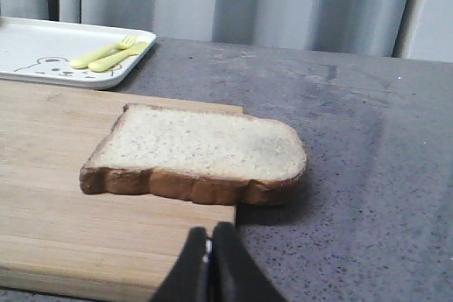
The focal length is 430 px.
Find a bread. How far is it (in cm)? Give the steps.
Location: (201, 158)
Opposite edges: (96, 147), (305, 166)
Apparent size = sqrt((305 - 96)^2 + (166 - 147)^2) = 210 px
Physical size: about 13.3 cm
Distance = focal length * physical size / apparent size = 430 * 13.3 / 210 = 27.2 cm
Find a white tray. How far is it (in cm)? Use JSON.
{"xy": [22, 49], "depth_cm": 57.0}
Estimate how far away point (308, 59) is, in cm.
65.5
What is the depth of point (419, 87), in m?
0.563
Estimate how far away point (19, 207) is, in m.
0.242
